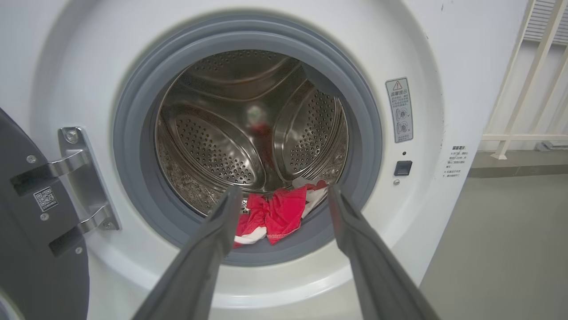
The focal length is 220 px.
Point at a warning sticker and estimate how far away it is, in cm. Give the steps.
Position in the image: (399, 110)
Opposite edges: (396, 79), (406, 141)
Size in the image = √((406 - 396)² + (141 - 79)²) = 63 px
Real size ≈ 8.3 cm
Distance from the camera = focal length · real size / size in the image = 220 · 8.3 / 63 = 29.0 cm
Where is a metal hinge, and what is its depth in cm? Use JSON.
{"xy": [79, 177], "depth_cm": 24.4}
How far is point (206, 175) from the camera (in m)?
0.687
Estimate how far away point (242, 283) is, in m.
0.369
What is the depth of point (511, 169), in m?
1.344
